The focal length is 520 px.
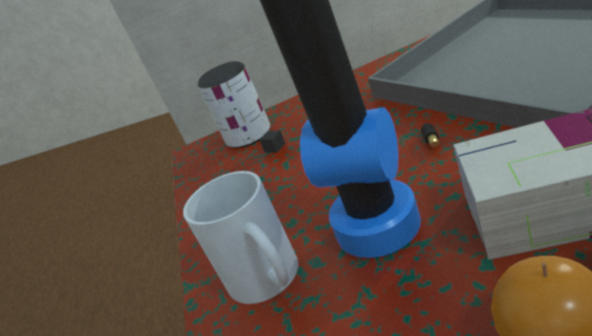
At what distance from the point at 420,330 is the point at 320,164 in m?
0.155

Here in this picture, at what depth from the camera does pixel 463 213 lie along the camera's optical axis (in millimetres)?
491

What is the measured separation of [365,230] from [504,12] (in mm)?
556

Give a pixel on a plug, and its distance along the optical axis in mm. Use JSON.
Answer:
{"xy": [430, 134], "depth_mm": 598}

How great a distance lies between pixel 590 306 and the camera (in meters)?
0.305

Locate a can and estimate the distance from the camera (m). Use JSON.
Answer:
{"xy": [233, 104], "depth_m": 0.732}

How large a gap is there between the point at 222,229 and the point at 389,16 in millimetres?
861

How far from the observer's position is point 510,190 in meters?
0.399

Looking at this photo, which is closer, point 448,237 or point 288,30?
point 288,30

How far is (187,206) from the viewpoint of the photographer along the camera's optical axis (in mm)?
478

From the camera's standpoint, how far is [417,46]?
777 mm

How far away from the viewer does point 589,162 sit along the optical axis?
0.393 meters

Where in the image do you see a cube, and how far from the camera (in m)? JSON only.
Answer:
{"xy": [272, 141], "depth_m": 0.711}

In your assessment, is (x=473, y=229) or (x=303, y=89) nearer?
(x=303, y=89)

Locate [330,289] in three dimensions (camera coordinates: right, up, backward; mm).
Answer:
(31, -109, -469)

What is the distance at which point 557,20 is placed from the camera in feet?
2.450

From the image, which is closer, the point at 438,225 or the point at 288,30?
the point at 288,30

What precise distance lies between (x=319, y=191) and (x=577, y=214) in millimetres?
278

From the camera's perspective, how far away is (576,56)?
64.7 cm

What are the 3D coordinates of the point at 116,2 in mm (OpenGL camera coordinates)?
(-350, 324, -1010)
